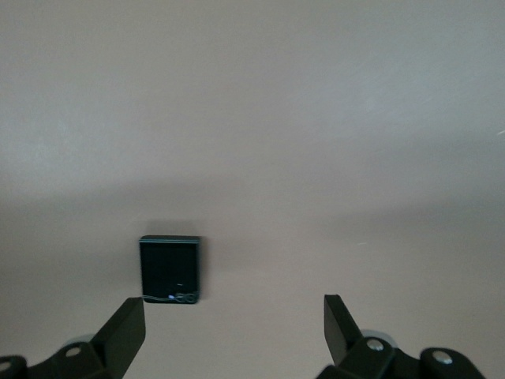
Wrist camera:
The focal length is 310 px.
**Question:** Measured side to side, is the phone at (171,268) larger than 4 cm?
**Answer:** Yes

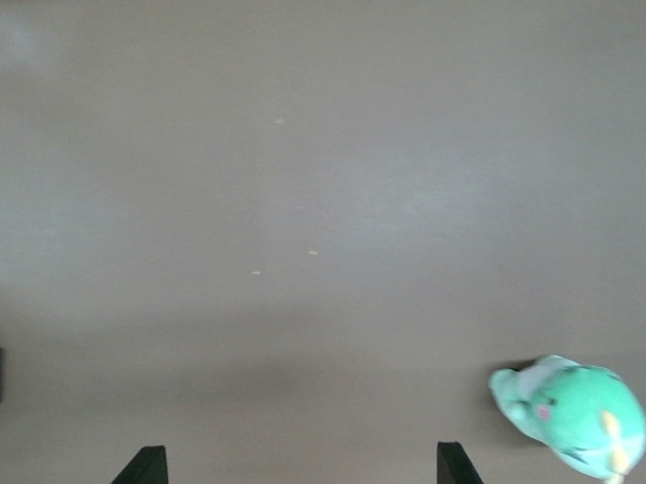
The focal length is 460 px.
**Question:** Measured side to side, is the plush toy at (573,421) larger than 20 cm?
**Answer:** No

